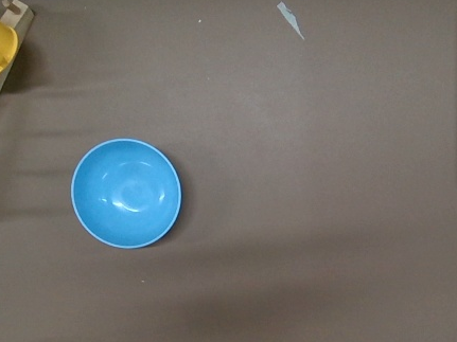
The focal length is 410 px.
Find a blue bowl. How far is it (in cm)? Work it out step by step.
Pixel: (124, 182)
Endpoints: (71, 193), (180, 193)
Size in the image = 180 - 71 = 109 px
Real size ~ 13.4 cm
Distance = focal length * real size / size in the image = 410 * 13.4 / 109 = 50.4 cm
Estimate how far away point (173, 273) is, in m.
0.569
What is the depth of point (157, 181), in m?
0.537
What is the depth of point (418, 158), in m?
0.549
